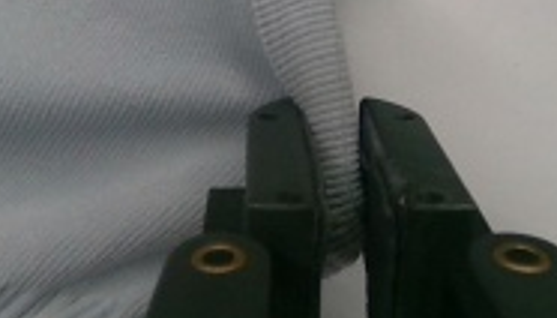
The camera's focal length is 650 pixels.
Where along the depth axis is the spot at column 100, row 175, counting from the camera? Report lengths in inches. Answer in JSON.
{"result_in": 4.5}
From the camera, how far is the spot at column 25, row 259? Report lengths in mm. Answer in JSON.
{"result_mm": 103}
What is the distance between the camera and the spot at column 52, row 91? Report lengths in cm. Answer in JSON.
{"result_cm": 11.0}
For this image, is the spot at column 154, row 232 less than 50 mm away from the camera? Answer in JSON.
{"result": false}
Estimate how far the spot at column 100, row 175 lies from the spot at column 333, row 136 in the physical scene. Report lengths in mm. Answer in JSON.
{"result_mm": 43}
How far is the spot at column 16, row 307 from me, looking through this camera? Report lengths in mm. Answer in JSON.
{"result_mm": 103}
